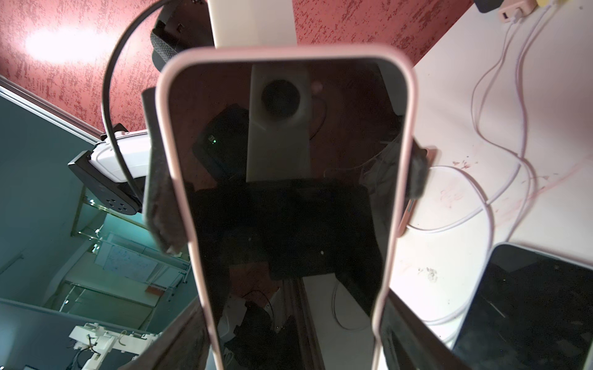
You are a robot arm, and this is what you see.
Seen from the camera, the point at (x=518, y=312) lies at a depth of 0.184 meters.
The camera's distance to the point at (x=387, y=355) comes out to 0.081 meters.
The 3D distance between the point at (x=282, y=289) and the point at (x=52, y=57) comes to 0.837 meters.
The point at (x=52, y=57) is at a depth of 0.537 meters.
The point at (x=430, y=221) lies at roughly 0.294 meters from the camera.
As the crow flies, the point at (x=539, y=259) to the point at (x=387, y=355) is 0.217 meters.
In this image, the depth of the point at (x=51, y=65) is roughly 0.547 meters.
The front-to-back separation from the point at (x=282, y=289) back to the point at (x=539, y=259) is 0.101 meters.
